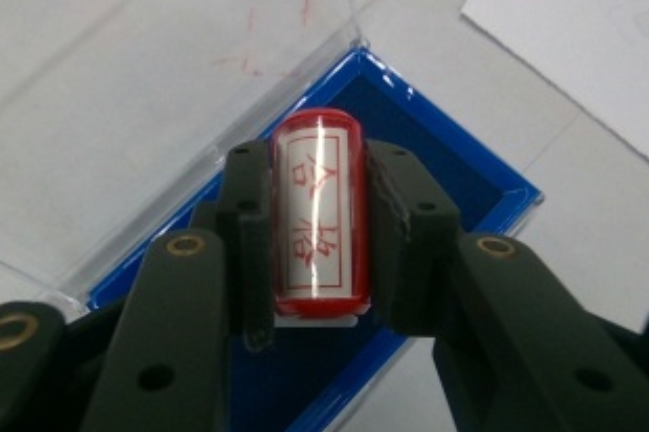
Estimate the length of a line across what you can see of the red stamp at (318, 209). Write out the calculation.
Real span ≈ 4.8 cm
Endpoints: (317, 109), (321, 317)
Span in the image = √((321 − 317)² + (317 − 109)²) = 208 px
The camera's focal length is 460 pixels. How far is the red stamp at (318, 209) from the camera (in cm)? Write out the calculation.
Distance from the camera = focal length × real span ÷ span in the image = 460 × 4.8 ÷ 208 = 10.6 cm
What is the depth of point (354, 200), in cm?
10.5
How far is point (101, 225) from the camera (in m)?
0.170
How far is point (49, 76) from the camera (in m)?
0.186
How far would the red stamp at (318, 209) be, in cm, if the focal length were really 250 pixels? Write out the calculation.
Distance from the camera = focal length × real span ÷ span in the image = 250 × 4.8 ÷ 208 = 5.8 cm
